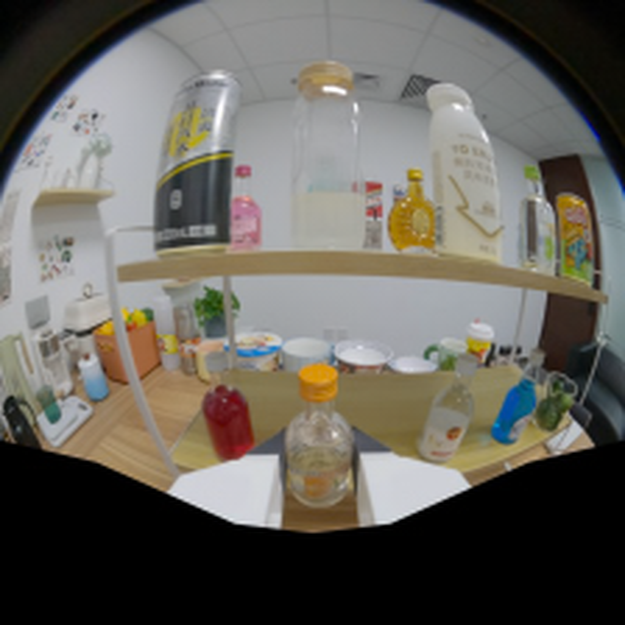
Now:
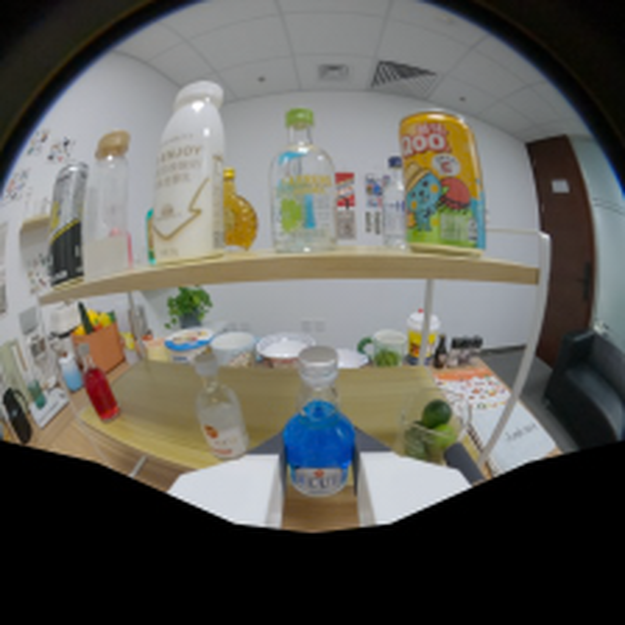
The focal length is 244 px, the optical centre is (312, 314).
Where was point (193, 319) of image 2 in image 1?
[221, 322]
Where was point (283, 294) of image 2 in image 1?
[306, 301]
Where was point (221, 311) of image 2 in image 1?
[241, 315]
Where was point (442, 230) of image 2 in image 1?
[584, 272]
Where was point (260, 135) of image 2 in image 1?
[289, 138]
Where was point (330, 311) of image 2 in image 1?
[353, 319]
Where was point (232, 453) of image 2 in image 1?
[452, 452]
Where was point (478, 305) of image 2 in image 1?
[492, 318]
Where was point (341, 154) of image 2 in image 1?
[370, 164]
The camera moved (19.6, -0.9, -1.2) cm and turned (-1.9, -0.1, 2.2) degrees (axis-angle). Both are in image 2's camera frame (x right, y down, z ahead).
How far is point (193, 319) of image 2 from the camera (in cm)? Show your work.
In image 1: (221, 322)
Lens distortion: too large to triangulate
Depth ≈ 135.9 cm
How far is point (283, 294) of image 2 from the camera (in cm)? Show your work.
In image 1: (306, 301)
Lens distortion: small
Without the rotation = (306, 301) rotated by (1.9, 0.1, -2.2) degrees = (306, 293)
Disparity in x = 306 − 283 = 23 px
Pixels from centre = 306 − 312 = -6 px
Depth = (focal length × move right − pixels from centre × move ahead) ÷ disparity = (244 × 19.6 − (-6) × (-1.2)) ÷ 23 = (4782.4 − 7.2) ÷ 23 = 4775.2 ÷ 23 = 207.6 cm
